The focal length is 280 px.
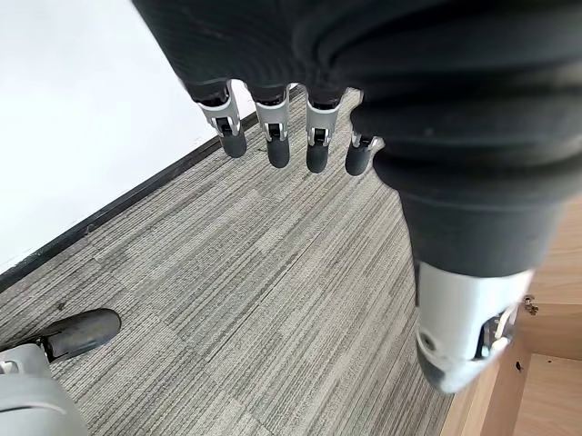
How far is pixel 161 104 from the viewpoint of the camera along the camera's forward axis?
0.53 metres

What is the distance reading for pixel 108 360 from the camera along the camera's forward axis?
52.4 centimetres

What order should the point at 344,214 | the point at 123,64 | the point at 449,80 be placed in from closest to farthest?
1. the point at 449,80
2. the point at 123,64
3. the point at 344,214

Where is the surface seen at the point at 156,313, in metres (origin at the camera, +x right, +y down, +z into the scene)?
(-0.282, 0.163, 0.571)

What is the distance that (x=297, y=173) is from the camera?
2.599ft

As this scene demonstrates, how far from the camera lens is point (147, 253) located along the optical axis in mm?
584

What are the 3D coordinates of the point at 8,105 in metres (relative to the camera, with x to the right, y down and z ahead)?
(-0.366, -0.161, 0.356)

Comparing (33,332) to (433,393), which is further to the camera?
(433,393)

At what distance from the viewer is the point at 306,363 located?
2.324 ft

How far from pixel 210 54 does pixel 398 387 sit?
99.5 cm

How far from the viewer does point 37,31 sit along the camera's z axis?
1.093ft

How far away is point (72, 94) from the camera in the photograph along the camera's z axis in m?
0.41

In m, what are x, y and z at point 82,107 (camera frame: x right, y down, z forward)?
(-0.322, -0.187, 0.427)

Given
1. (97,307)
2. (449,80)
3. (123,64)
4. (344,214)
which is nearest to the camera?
(449,80)

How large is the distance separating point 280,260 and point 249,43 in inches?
26.38

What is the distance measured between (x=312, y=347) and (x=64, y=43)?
730mm

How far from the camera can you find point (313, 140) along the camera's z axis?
6.65 inches

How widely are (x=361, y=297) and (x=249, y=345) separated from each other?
1.185ft

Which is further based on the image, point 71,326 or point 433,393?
point 433,393

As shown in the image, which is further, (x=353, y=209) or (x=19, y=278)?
(x=353, y=209)

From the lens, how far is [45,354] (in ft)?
1.49

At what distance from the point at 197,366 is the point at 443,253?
2.091ft

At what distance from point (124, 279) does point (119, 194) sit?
0.551 ft
